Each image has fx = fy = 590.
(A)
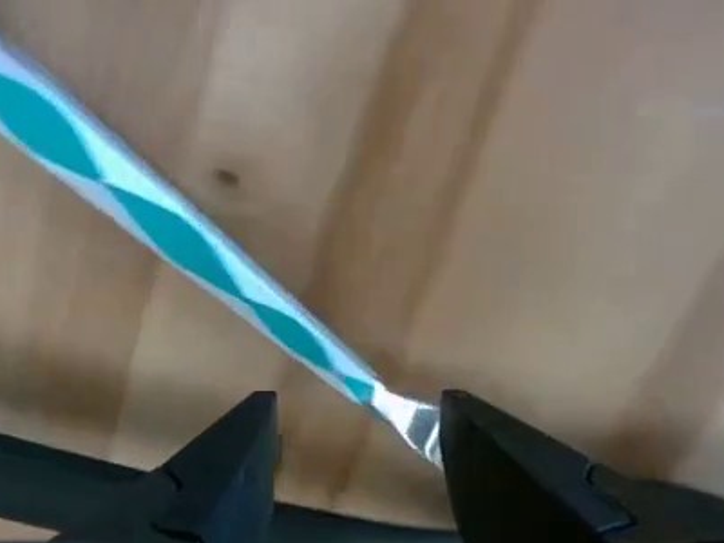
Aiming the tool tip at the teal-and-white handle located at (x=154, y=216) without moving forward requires 4.3 centimeters to the left and 3.4 centimeters up.
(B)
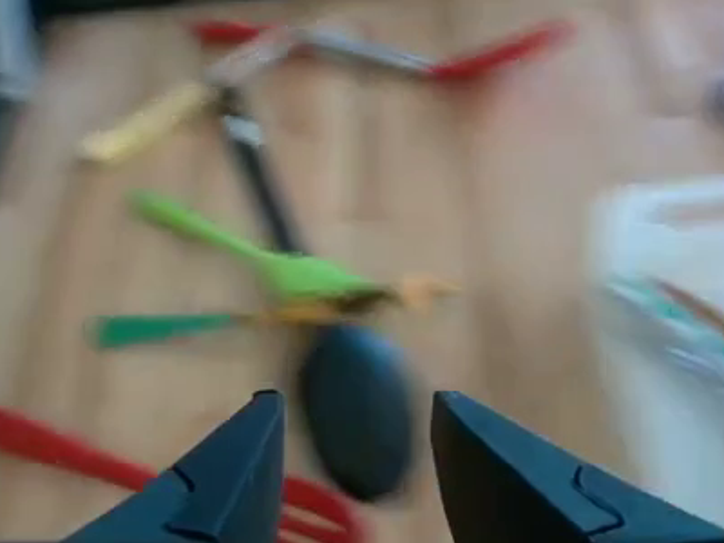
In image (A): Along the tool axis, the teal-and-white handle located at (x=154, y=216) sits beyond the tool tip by 2.4 centimeters.
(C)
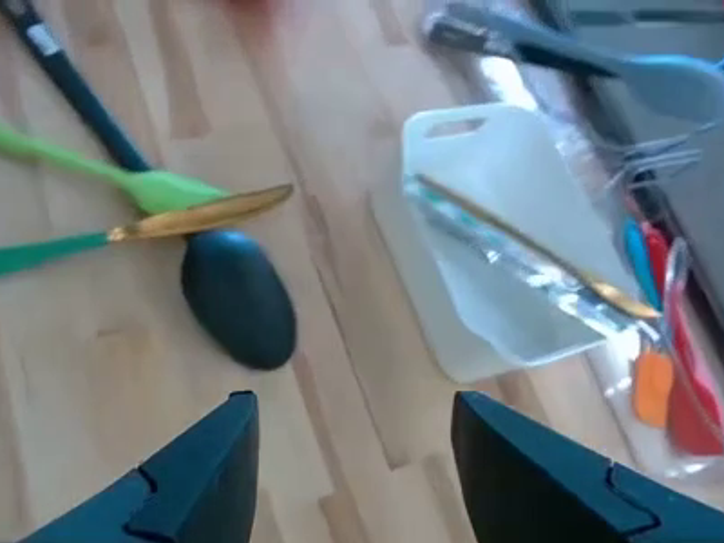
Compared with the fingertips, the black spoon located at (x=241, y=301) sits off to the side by 6.0 centimeters to the left.
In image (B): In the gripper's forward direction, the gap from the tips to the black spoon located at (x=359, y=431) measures 18.3 centimeters.
